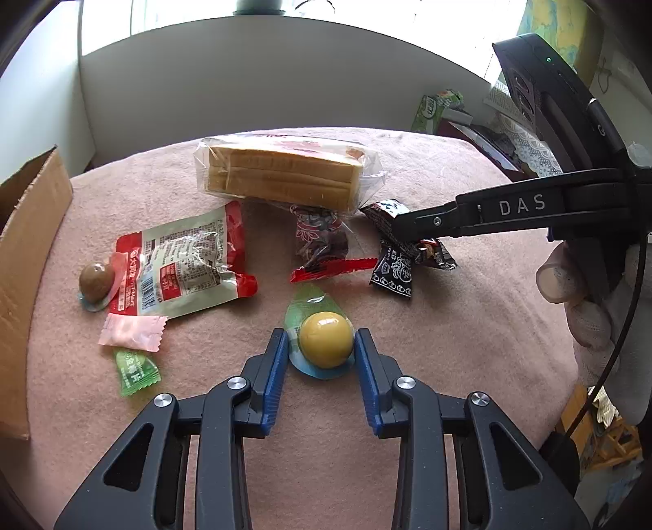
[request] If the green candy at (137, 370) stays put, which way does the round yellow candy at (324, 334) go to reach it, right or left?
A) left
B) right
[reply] A
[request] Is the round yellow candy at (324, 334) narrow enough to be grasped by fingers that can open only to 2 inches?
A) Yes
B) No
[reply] A
